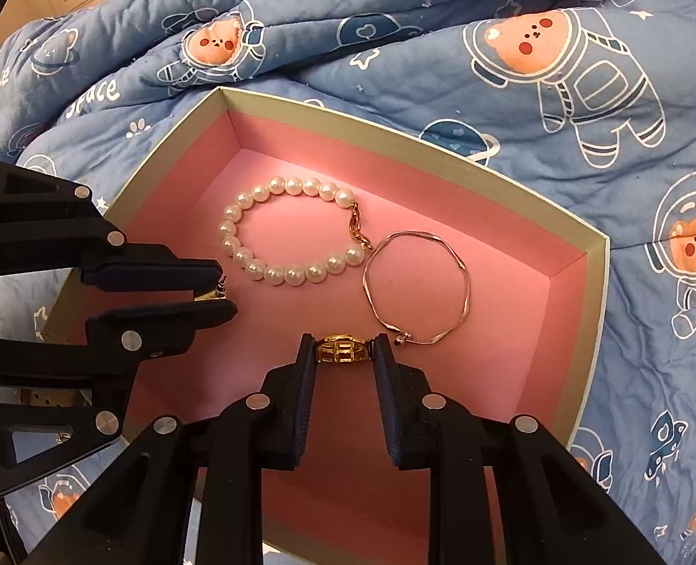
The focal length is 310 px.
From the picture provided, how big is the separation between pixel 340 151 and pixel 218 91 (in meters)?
0.072

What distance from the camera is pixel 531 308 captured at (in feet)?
0.444

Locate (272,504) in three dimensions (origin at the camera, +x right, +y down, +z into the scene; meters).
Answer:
(-0.033, 0.099, 0.108)

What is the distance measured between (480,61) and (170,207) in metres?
0.176

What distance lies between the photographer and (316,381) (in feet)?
0.418

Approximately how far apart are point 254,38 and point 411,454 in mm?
227

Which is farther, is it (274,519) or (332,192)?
(332,192)

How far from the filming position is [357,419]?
0.401ft

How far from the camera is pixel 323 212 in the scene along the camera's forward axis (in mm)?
152

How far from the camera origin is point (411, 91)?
153mm

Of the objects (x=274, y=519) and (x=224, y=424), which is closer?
(x=224, y=424)

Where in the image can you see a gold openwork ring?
(342, 347)

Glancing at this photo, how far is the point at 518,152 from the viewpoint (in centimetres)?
14.5

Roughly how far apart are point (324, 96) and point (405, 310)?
0.487 feet

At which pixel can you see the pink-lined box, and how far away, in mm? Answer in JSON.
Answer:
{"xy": [590, 260], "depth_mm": 104}

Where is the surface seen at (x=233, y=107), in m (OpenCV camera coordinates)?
(-0.060, -0.091, 0.135)

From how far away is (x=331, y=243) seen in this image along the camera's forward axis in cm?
14.6

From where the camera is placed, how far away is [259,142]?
0.511 ft

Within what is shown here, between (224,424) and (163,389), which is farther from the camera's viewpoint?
(163,389)
